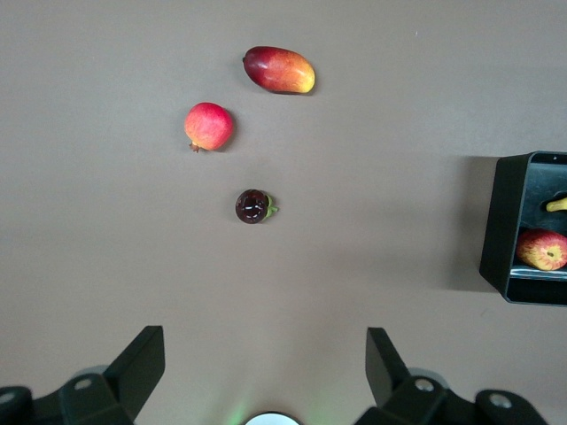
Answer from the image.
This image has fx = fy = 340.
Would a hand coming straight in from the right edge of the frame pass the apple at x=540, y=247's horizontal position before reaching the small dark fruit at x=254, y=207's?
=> yes
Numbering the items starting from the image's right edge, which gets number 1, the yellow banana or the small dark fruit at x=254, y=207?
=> the yellow banana
